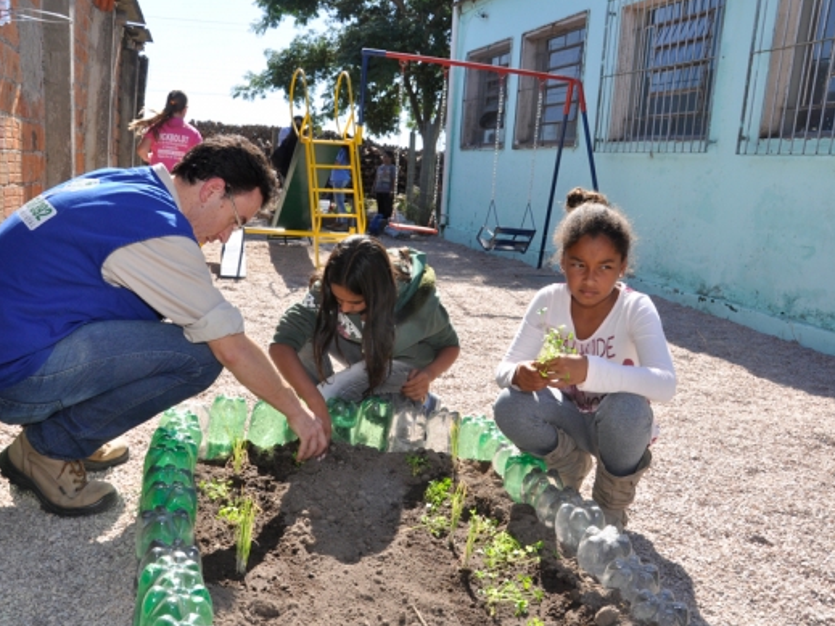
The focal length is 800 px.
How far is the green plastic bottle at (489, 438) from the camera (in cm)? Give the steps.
Edges: (497, 425), (477, 459)
Real size ≈ 13.4 cm
Size in the image = √((497 - 477)² + (459 - 425)²) = 39 px
Depth = focal length · real size / size in the image = 800 · 13.4 / 39 = 274.9 cm
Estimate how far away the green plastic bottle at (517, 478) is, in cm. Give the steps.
Edges: (542, 459), (511, 499)
Real size ≈ 15.6 cm
Size in the image = √((542 - 511)² + (499 - 459)²) = 51 px
Depth = focal length · real size / size in the image = 800 · 15.6 / 51 = 244.7 cm
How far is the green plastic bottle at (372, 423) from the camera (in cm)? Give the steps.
Edges: (377, 396), (369, 447)
Real size ≈ 18.5 cm
Size in the image = √((377 - 369)² + (447 - 396)²) = 52 px
Depth = focal length · real size / size in the image = 800 · 18.5 / 52 = 284.6 cm
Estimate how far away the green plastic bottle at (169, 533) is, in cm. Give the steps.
Edges: (137, 533), (194, 533)
Real size ≈ 13.4 cm
Size in the image = 194 - 137 = 57 px
Depth = focal length · real size / size in the image = 800 · 13.4 / 57 = 188.1 cm
